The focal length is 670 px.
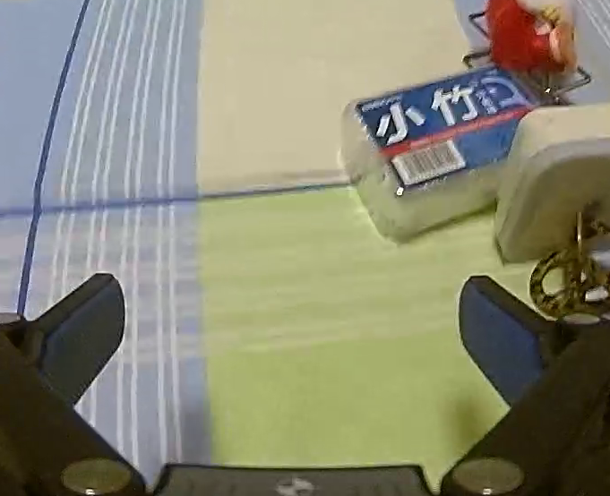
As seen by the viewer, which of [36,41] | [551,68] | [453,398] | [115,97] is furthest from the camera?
[36,41]

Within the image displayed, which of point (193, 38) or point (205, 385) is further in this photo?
point (193, 38)

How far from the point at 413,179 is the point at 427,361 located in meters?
0.069

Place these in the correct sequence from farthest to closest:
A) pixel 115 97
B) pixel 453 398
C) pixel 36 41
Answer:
1. pixel 36 41
2. pixel 115 97
3. pixel 453 398

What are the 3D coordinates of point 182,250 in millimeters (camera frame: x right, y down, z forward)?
(-49, 1, 267)

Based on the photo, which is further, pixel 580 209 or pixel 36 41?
pixel 36 41

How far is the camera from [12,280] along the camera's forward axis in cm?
25.5

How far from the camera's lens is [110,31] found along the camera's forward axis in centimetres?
35.0

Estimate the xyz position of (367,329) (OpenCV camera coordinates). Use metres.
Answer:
(0.023, 0.030, 0.245)

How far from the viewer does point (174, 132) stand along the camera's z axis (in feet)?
1.001

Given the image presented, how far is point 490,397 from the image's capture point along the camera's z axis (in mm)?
227

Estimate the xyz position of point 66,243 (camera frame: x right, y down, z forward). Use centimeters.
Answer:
(-9.9, 0.0, 26.7)

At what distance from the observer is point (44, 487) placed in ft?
0.208

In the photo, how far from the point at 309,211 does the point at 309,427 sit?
0.095m

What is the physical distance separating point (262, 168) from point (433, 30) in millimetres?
136

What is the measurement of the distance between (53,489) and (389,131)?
0.222 meters

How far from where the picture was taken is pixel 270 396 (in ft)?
0.754

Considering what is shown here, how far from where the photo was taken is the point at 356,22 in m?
0.355

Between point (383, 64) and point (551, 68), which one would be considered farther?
point (383, 64)

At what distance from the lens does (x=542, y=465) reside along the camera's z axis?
2.65 inches

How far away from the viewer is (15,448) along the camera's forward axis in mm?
69

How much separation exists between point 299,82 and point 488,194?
0.115 meters

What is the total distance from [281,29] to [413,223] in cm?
15.0
